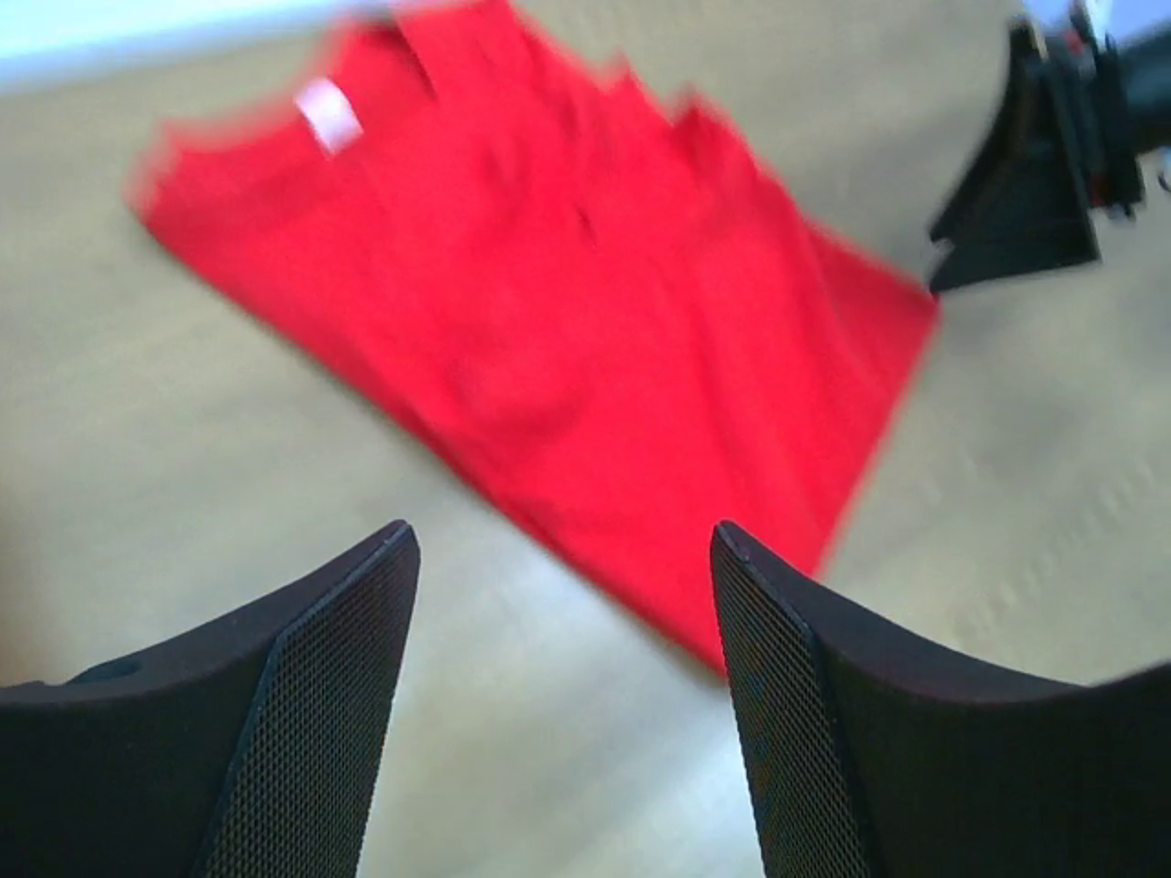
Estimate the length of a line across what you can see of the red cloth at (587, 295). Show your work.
Actual size: about 35.3 cm
Endpoints: (353, 111), (848, 499)
Size in the image = sqrt((848 - 353)^2 + (499 - 111)^2) = 629 px
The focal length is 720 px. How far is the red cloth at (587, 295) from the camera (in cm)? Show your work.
Depth = focal length * actual size / size in the image = 720 * 35.3 / 629 = 40.4 cm
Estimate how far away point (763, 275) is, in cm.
44.0
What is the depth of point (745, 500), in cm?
38.1
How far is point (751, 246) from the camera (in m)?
0.446
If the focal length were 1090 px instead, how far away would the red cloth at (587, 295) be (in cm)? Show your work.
Depth = focal length * actual size / size in the image = 1090 * 35.3 / 629 = 61.2 cm
